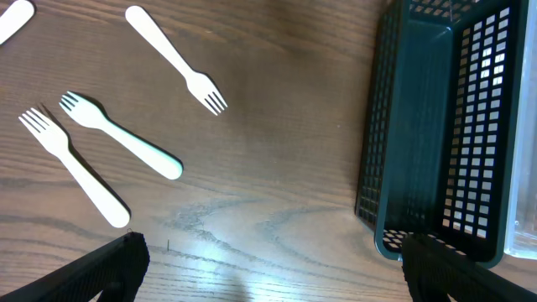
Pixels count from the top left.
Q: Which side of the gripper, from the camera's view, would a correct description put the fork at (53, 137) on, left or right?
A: left
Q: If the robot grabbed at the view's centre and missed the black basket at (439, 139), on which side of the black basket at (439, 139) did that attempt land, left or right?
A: left
